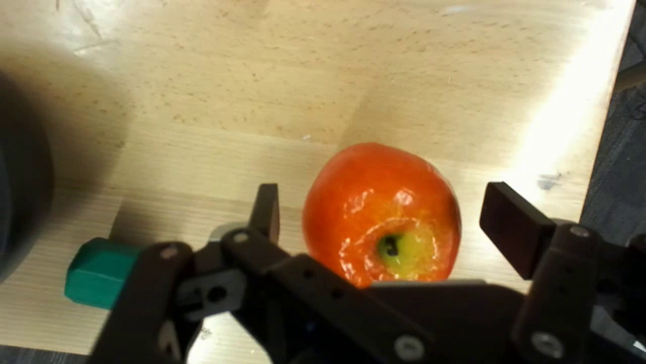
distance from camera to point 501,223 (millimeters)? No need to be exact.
146 millimetres

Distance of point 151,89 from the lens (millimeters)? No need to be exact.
231 millimetres

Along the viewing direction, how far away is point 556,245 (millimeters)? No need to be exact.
103 millimetres

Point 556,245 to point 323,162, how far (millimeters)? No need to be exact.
152 millimetres

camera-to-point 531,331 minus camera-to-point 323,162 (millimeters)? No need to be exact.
-167 millimetres

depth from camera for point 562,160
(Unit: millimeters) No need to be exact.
234 millimetres

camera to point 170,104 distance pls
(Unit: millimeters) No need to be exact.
232 millimetres

